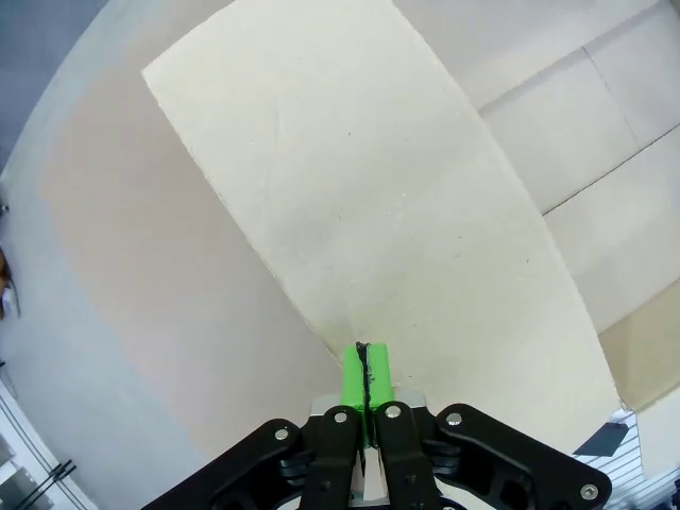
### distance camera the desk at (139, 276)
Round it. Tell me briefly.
The depth of the desk at (139, 276) is 39 centimeters.

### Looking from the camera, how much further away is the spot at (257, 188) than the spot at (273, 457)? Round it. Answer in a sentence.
Behind the spot at (273, 457), at a greater camera distance, sits the spot at (257, 188), by 8 centimeters.

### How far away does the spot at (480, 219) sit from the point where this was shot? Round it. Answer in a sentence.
The z-distance from the camera to the spot at (480, 219) is 18 centimeters.

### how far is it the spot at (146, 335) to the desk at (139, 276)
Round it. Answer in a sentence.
The real-world distance between the spot at (146, 335) and the desk at (139, 276) is approximately 7 centimeters.

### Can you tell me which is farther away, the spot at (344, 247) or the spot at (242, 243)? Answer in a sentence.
In this photo, of the spot at (344, 247) and the spot at (242, 243), the more distant one is the spot at (242, 243).

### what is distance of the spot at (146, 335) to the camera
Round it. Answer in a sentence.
The spot at (146, 335) appears at a camera distance of 41 centimeters.

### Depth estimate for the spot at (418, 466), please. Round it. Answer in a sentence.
From the viewpoint of this photo, the spot at (418, 466) is 8 centimeters away.

